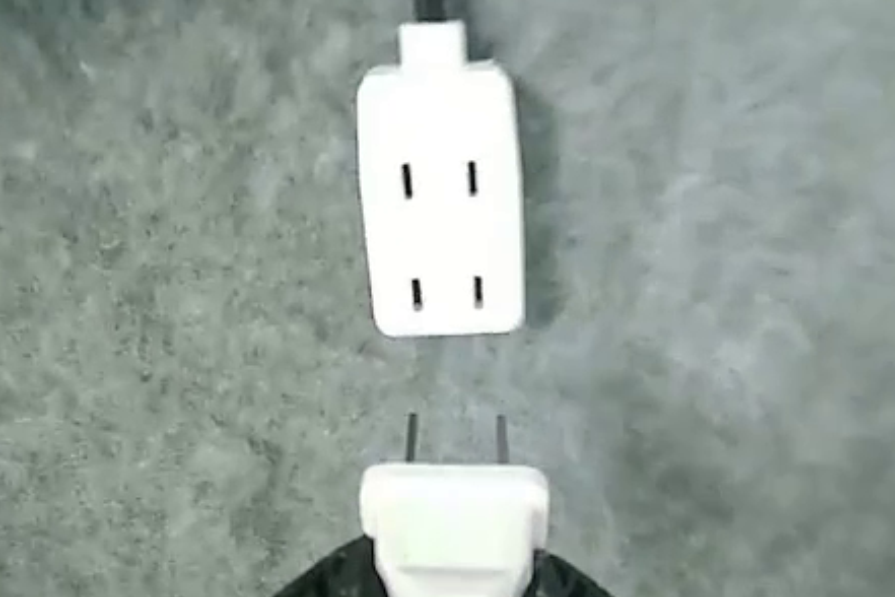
object length the outlet block: 2.2 in
line length the outlet block @ (439, 200) to the white two-prong plug @ (455, 522): 3.1 in
the outlet block width: 1.2 in
